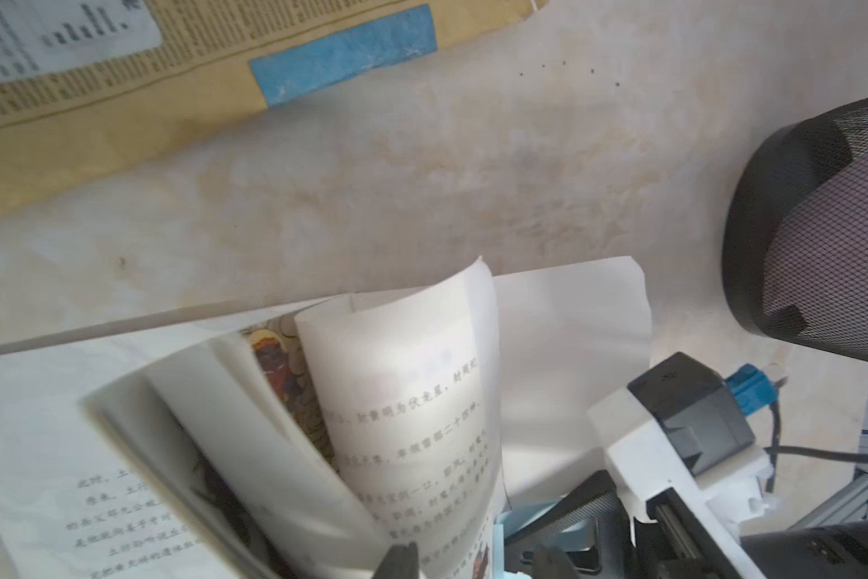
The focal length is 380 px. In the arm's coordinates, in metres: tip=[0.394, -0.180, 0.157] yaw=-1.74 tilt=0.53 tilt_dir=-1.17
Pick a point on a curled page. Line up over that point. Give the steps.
Curled page: at (410, 406)
Where the gripper would land: (394, 446)
Gap right in the image ~ 0.007 m
Gap up in the image ~ 0.015 m
Image right, in the arm's axes = (cos(yaw), sin(yaw)) = (cos(-1.74), sin(-1.74)) = (-0.168, -0.986)
Image up, in the arm's axes = (-sin(yaw), cos(yaw)) = (0.986, -0.168)
Move = gap right * image right + gap up * image up = 0.007 * (-0.168, -0.986) + 0.015 * (0.986, -0.168) = (0.014, -0.009) m
New position = tip + move = (0.394, -0.180) + (0.014, -0.009) = (0.408, -0.189) m
Distance to move = sqrt(0.014**2 + (-0.009)**2) = 0.017 m
Lined up already (within 0.02 m)? 0.017 < 0.02, so yes
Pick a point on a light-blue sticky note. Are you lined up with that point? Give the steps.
Light-blue sticky note: at (520, 517)
Where the gripper would land: (394, 446)
Gap right in the image ~ 0.080 m
Gap up in the image ~ -0.072 m
Image right, in the arm's axes = (cos(yaw), sin(yaw)) = (cos(-1.74), sin(-1.74)) = (-0.168, -0.986)
Image up, in the arm's axes = (-sin(yaw), cos(yaw)) = (0.986, -0.168)
Move = gap right * image right + gap up * image up = 0.080 * (-0.168, -0.986) + (-0.072) * (0.986, -0.168) = (-0.084, -0.067) m
New position = tip + move = (0.394, -0.180) + (-0.084, -0.067) = (0.310, -0.247) m
Distance to move = sqrt((-0.084)**2 + (-0.067)**2) = 0.107 m
Lined up (within 0.02 m)? 0.107 >= 0.02, so no
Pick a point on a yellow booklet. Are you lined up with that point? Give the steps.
Yellow booklet: at (90, 133)
Where the gripper would land: (394, 446)
Gap right in the image ~ -0.094 m
Gap up in the image ~ 0.112 m
Image right, in the arm's axes = (cos(yaw), sin(yaw)) = (cos(-1.74), sin(-1.74)) = (-0.168, -0.986)
Image up, in the arm's axes = (-sin(yaw), cos(yaw)) = (0.986, -0.168)
Move = gap right * image right + gap up * image up = -0.094 * (-0.168, -0.986) + 0.112 * (0.986, -0.168) = (0.126, 0.074) m
New position = tip + move = (0.394, -0.180) + (0.126, 0.074) = (0.520, -0.106) m
Distance to move = sqrt(0.126**2 + 0.074**2) = 0.146 m
Lined up (within 0.02 m)? 0.146 >= 0.02, so no
